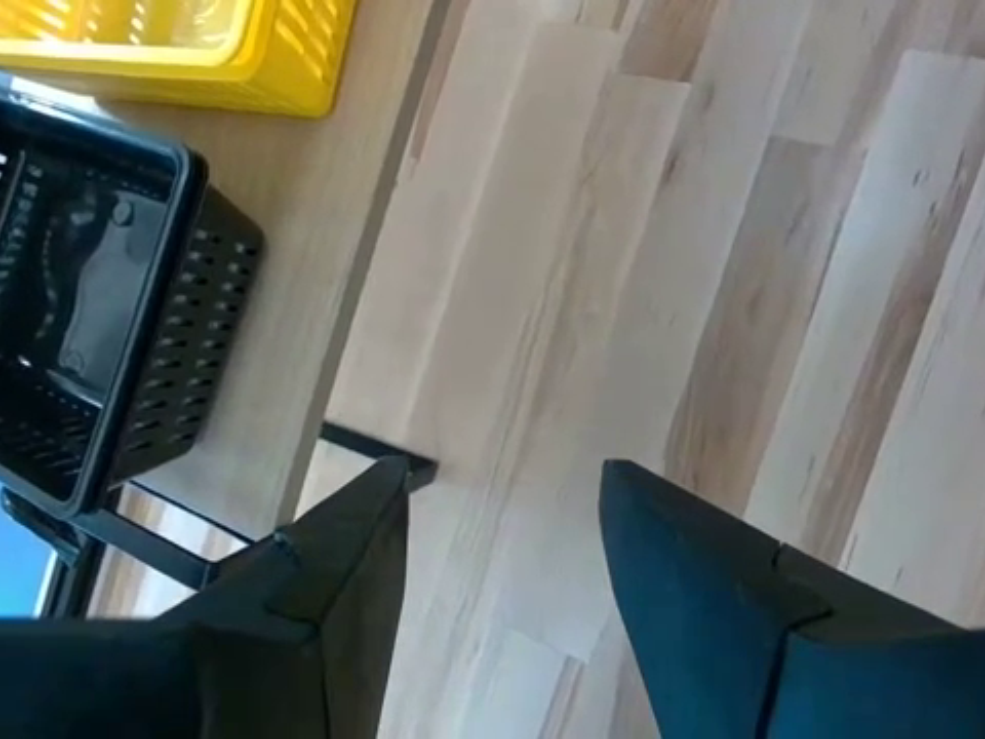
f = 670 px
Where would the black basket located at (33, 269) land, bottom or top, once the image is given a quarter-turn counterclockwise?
bottom
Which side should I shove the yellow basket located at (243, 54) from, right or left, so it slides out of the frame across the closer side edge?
right
